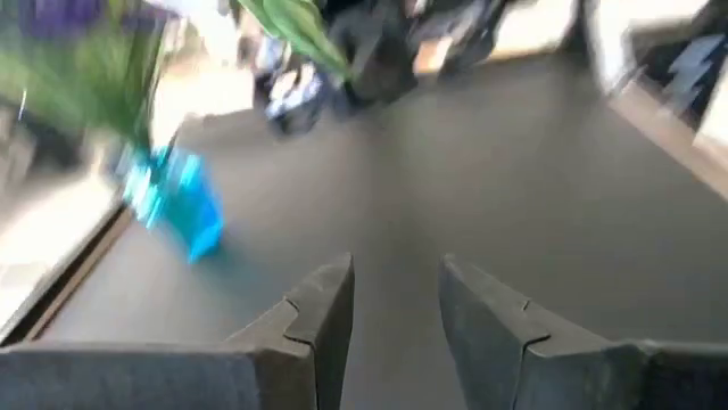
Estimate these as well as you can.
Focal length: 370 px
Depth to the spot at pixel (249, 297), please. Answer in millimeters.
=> about 349 millimeters
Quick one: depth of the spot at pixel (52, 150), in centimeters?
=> about 282.1 centimeters
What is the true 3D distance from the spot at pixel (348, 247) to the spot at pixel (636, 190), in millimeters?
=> about 289 millimeters
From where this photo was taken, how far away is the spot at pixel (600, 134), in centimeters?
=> about 42.9 centimeters
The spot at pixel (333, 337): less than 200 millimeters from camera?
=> yes
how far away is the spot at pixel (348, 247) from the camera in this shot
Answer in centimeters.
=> about 37.0 centimeters
